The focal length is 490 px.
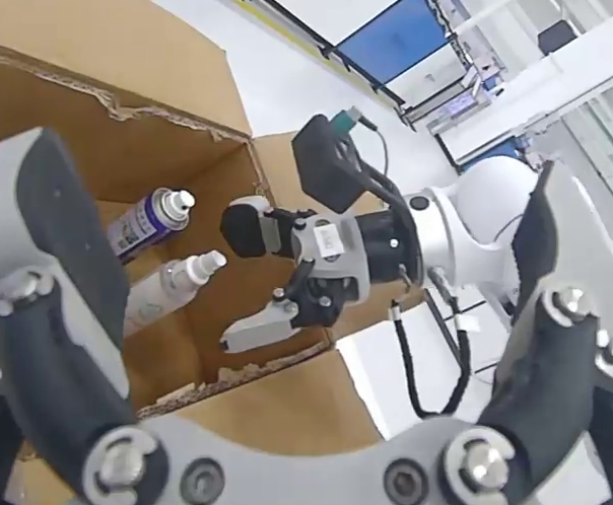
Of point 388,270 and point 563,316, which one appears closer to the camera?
point 563,316

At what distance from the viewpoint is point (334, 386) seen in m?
0.442

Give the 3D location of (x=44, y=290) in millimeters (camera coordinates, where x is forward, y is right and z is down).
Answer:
(80, -42, 6)

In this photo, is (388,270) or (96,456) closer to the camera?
(96,456)

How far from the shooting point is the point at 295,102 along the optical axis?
310.5 centimetres

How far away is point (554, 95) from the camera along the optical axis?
199.63 inches

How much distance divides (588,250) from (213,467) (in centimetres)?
7.9

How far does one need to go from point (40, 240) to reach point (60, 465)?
0.035 m

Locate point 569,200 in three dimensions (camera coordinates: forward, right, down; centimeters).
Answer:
(10.8, 5.9, -1.1)

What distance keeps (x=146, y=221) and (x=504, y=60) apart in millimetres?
6507

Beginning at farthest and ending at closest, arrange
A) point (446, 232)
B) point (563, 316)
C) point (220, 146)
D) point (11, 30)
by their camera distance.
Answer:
1. point (220, 146)
2. point (446, 232)
3. point (11, 30)
4. point (563, 316)

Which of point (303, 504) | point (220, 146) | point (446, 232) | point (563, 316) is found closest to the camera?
point (303, 504)

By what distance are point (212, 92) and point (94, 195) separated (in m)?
0.163

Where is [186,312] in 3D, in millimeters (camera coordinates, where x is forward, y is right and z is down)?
(555, -131, 65)

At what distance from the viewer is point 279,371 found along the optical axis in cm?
39.0

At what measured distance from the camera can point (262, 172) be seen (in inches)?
19.72

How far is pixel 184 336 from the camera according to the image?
0.543 meters

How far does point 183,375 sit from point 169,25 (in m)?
0.354

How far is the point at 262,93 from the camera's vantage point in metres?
2.702

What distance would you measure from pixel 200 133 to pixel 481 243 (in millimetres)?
275

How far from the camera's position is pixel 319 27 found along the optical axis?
3981 millimetres

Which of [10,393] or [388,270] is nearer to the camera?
[10,393]

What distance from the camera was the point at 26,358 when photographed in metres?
0.074
